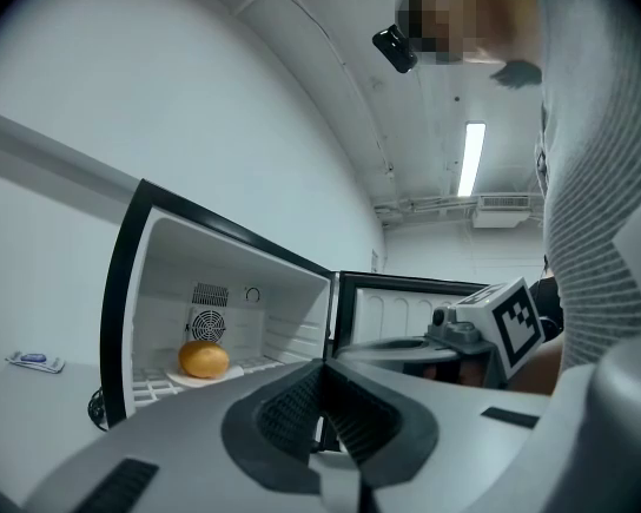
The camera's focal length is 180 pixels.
(1) Where in the image do you see a white plate, and how far from the camera (in m)? Return JSON.
Solution: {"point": [190, 381], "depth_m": 0.22}
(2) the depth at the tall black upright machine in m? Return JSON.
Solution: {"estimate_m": null}
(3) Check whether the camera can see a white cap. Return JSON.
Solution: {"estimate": false}
(4) Guess how far the spot at pixel <375, 221> is from the lens. (in m) Return JSON.
Solution: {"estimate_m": 2.98}
